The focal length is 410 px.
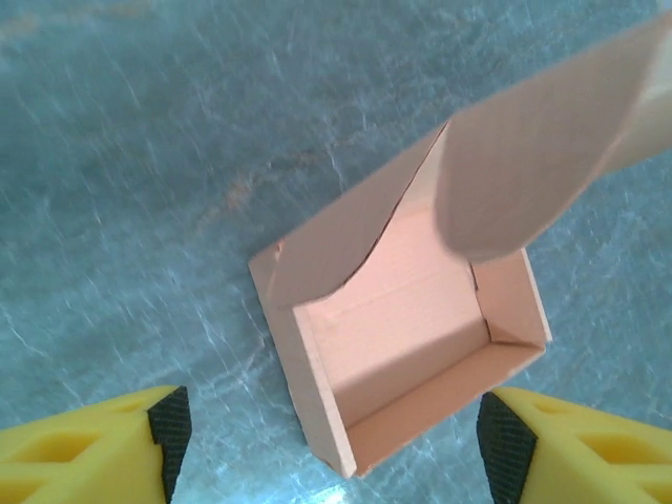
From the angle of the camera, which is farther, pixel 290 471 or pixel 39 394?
pixel 290 471

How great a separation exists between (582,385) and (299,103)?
0.994ft

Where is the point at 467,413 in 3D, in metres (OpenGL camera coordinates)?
(0.087, -0.102, -0.263)

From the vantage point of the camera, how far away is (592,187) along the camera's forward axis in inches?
14.61

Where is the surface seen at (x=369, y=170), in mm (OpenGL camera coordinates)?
(23, 50, -250)

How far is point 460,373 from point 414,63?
206 millimetres

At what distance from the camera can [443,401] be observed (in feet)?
0.722

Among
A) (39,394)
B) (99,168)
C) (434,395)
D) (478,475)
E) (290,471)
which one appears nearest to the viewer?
(39,394)

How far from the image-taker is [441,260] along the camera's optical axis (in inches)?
10.54

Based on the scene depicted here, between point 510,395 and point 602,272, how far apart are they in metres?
0.344

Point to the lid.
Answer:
[525, 158]

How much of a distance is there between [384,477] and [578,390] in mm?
190

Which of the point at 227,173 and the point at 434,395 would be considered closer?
the point at 227,173

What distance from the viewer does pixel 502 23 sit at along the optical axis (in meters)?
0.337

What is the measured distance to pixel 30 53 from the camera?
0.172m

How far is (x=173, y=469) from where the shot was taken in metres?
0.087

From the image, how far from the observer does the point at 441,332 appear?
25.9 cm

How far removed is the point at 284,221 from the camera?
218 mm
